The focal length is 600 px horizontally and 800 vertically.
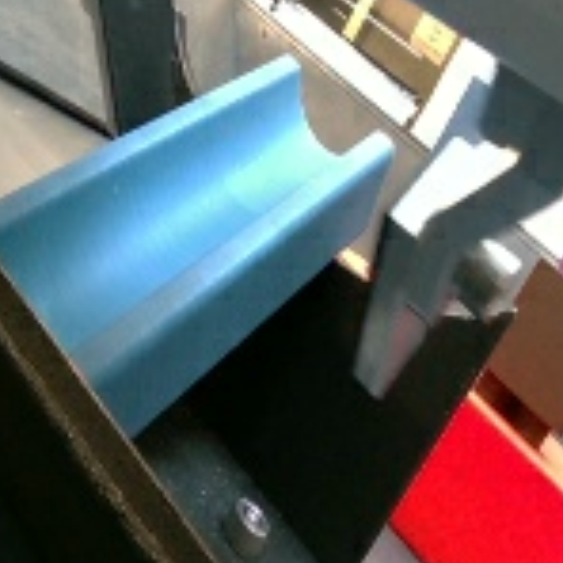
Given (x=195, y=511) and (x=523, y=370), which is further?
(x=523, y=370)

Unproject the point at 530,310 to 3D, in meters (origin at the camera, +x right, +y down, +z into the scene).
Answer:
(0.101, 0.009, 0.254)

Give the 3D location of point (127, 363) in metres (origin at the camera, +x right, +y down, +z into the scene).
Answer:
(-0.026, 0.010, 0.096)

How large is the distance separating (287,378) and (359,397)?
2.0cm

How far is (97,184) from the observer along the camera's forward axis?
4.82 inches

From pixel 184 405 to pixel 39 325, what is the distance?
0.317 feet

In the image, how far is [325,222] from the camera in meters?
0.14

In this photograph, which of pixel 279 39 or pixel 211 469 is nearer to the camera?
pixel 211 469

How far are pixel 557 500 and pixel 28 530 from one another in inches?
7.52

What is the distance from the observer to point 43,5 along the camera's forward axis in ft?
1.22

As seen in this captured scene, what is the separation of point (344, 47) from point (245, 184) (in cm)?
244.7

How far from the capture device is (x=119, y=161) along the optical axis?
0.13 meters

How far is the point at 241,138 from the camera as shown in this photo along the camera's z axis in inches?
6.24

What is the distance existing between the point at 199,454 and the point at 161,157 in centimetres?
5.9

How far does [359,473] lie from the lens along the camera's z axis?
0.505 feet

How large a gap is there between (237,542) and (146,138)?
72 millimetres

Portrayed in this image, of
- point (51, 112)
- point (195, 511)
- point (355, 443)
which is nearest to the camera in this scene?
point (195, 511)

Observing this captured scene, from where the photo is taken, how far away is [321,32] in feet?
8.17

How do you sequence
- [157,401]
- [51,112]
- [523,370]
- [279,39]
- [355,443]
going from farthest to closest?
[279,39] > [51,112] > [523,370] > [355,443] > [157,401]

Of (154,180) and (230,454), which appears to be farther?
(230,454)

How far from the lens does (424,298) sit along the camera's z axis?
0.12 meters

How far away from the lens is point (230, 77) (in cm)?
64.6

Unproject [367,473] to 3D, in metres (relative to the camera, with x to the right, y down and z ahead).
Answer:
(0.022, 0.037, 0.153)
